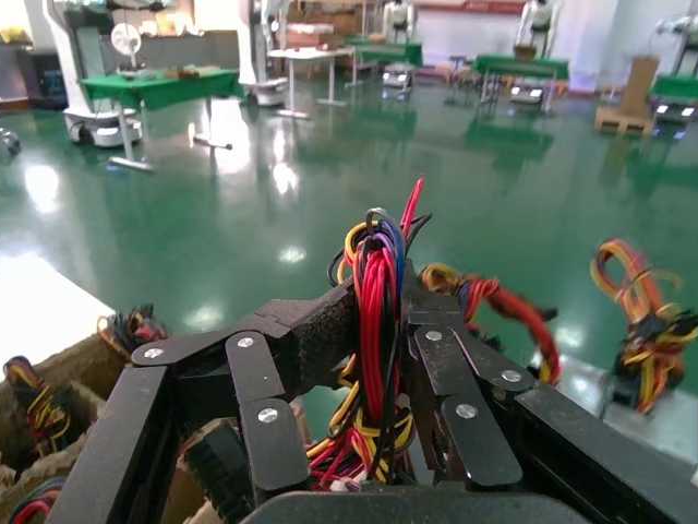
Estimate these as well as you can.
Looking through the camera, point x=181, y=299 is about 223 centimeters away.
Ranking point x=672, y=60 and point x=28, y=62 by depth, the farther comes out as point x=672, y=60.
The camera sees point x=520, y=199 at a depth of 346 centimeters.
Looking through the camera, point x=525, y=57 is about 577 centimeters away.
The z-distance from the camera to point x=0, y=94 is 459 centimeters.
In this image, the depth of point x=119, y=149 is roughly 404 centimeters.
